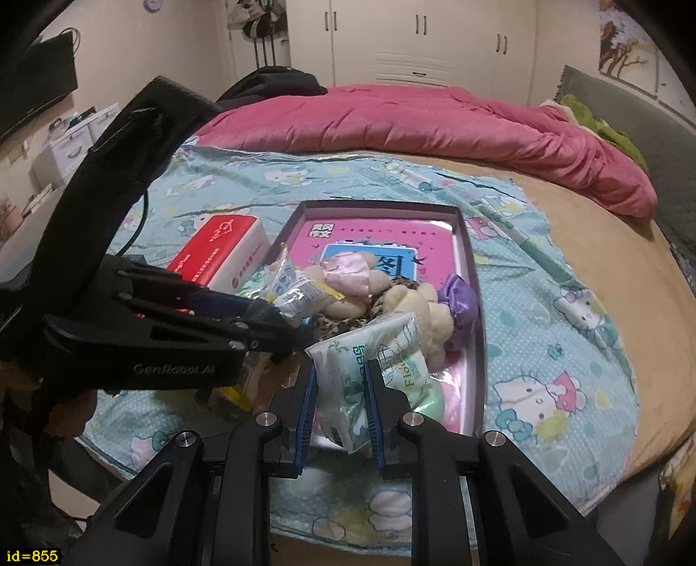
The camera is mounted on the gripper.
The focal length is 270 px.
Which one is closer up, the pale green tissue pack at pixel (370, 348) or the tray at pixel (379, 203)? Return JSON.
{"result": "pale green tissue pack"}

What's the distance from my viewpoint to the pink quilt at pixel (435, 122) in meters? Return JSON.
{"result_m": 0.512}

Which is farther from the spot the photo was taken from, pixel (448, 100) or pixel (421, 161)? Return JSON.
{"result": "pixel (448, 100)"}

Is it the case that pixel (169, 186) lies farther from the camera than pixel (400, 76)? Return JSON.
{"result": false}

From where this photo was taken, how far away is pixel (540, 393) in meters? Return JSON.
{"result_m": 0.199}

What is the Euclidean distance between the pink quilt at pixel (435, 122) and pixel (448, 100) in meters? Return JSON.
{"result_m": 0.875}

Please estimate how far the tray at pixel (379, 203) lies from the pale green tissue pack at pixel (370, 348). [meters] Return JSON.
{"result_m": 0.275}

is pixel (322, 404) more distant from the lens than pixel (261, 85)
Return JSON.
{"result": false}

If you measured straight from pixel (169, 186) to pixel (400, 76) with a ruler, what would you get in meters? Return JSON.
{"result_m": 2.408}

